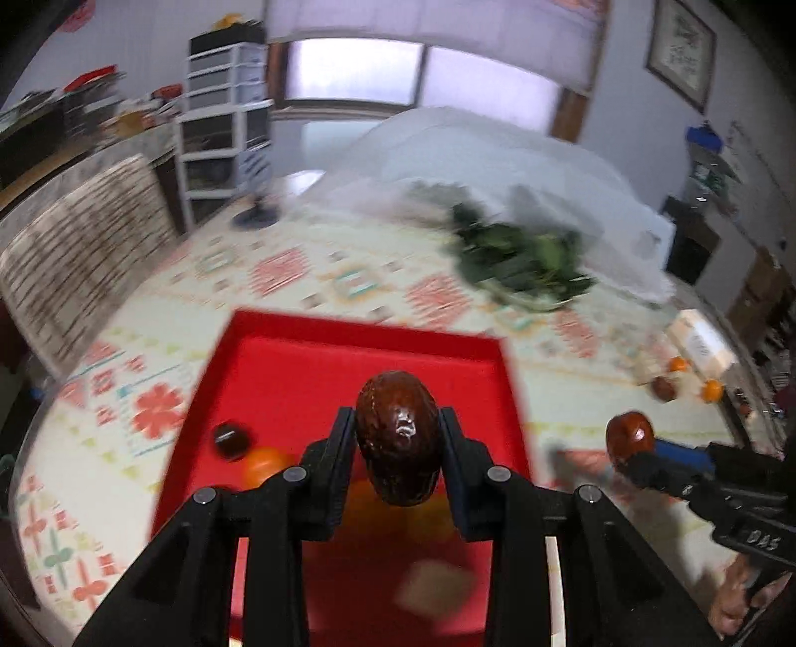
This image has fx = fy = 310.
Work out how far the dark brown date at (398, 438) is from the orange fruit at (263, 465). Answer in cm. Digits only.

10

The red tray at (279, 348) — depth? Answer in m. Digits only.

0.25

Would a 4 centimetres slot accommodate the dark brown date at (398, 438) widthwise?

Yep.

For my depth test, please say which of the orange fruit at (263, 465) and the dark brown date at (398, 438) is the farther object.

orange fruit

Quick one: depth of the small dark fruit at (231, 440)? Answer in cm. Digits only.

16

